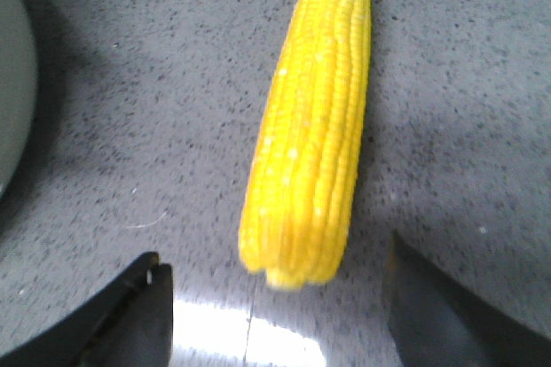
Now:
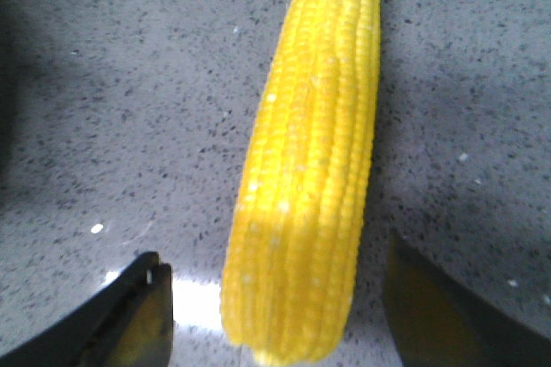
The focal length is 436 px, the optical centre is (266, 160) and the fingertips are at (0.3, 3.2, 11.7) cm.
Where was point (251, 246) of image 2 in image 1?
[266, 187]
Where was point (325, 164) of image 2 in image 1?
[325, 121]
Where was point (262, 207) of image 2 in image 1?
[275, 156]
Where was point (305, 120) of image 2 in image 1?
[310, 86]
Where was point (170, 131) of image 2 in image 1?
[196, 109]
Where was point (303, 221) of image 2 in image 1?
[308, 165]
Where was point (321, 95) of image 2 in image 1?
[323, 67]
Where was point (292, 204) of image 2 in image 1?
[299, 151]
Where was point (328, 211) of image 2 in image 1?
[328, 158]
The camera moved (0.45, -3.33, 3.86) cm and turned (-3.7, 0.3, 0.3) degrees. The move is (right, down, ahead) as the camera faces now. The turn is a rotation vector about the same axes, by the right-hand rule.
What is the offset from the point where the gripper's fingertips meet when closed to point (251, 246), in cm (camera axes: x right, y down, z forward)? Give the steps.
Same point in image 1: (266, 187)
Lens distortion: small
With the camera's turn undone = (266, 187) rotated by (3.7, -0.3, -0.3) degrees = (264, 159)
Disparity in y = 159 − 246 = -87 px
Pixels from centre = 159 − 160 = -1 px
Depth = (focal length × move down − pixels from centre × move ahead) ÷ disparity = (436 × (-3.33) − (-1) × 3.86) ÷ (-87) = (-1451.88 − (-3.86)) ÷ (-87) = -1448.02 ÷ (-87) = 16.6 cm
Right of the camera = (x − centre x) × depth ÷ focal length = (251 − 266) × 16.6 ÷ 436 = -0.6 cm
Down from the camera = (y − centre y) × depth ÷ focal length = (246 − 160) × 16.6 ÷ 436 = 3.3 cm
Offset = (right, down, depth) − fingertips = (-0.6, 3.3, 16.6) − (0.3, 3.2, 11.7) = (-0.9, 0.1, 4.9) cm
If I closed now, would that point be between the fingertips? no
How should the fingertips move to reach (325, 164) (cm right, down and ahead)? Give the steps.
Same point in image 1: (325, 121)
Lens distortion: small
With the camera's turn undone = (325, 121) rotated by (3.7, -0.3, -0.3) degrees = (323, 92)
Disparity in y = 92 − 164 = -72 px
Pixels from centre = 92 − 160 = -68 px
Depth = (focal length × move down − pixels from centre × move ahead) ÷ disparity = (436 × (-3.33) − (-68) × 3.86) ÷ (-72) = (-1451.88 − (-262.48)) ÷ (-72) = -1189.4 ÷ (-72) = 16.5 cm
Right of the camera = (x − centre x) × depth ÷ focal length = (325 − 266) × 16.5 ÷ 436 = 2.2 cm
Down from the camera = (y − centre y) × depth ÷ focal length = (164 − 160) × 16.5 ÷ 436 = 0.2 cm
Offset = (right, down, depth) − fingertips = (2.2, 0.2, 16.5) − (0.3, 3.2, 11.7) = (1.9, -3.0, 4.8) cm
If I closed now, would that point be between the fingertips? no
